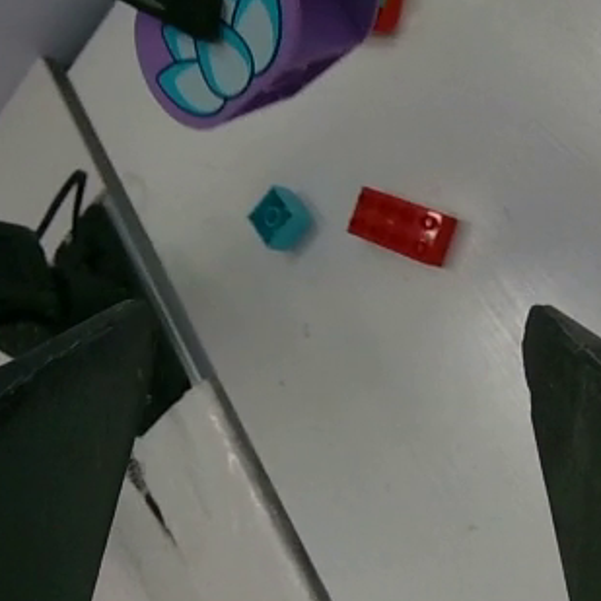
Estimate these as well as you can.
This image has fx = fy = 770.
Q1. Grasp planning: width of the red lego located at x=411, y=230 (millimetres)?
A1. About 29mm

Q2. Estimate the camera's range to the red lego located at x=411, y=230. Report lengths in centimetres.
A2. About 45.7cm

